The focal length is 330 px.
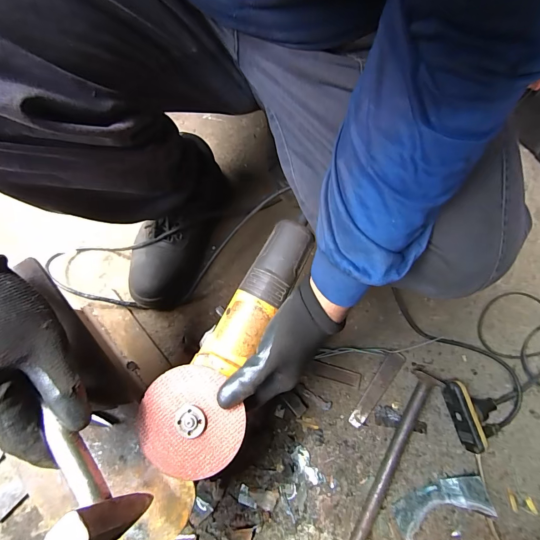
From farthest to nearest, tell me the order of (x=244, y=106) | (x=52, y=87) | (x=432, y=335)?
(x=432, y=335) > (x=244, y=106) > (x=52, y=87)

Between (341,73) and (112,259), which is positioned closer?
(341,73)

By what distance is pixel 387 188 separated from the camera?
0.261m

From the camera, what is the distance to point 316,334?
32.7 cm

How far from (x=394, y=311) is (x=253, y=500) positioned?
1.307 feet

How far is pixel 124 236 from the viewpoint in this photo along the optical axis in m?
0.610

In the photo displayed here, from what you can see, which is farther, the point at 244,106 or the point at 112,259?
the point at 112,259

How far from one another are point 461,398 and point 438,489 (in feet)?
0.498

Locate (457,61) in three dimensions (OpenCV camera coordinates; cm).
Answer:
(11.7, -13.0, 21.1)

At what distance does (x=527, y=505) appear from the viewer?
0.547 metres

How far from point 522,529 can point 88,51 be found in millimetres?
829

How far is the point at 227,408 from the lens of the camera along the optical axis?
32.3 cm

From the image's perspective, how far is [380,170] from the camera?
26.0 cm

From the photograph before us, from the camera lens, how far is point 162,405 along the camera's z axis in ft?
1.059

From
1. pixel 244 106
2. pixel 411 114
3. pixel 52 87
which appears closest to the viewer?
pixel 52 87

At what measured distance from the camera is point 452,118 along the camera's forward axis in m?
0.222

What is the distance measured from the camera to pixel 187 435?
0.316m

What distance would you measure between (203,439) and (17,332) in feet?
0.615

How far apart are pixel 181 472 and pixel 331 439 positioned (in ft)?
1.057

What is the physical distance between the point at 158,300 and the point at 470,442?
565 millimetres

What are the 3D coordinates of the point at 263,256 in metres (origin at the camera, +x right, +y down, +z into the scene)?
(-0.008, -0.016, 0.386)

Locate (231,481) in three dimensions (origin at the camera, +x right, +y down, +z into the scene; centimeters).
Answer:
(-6.3, 34.2, 53.1)
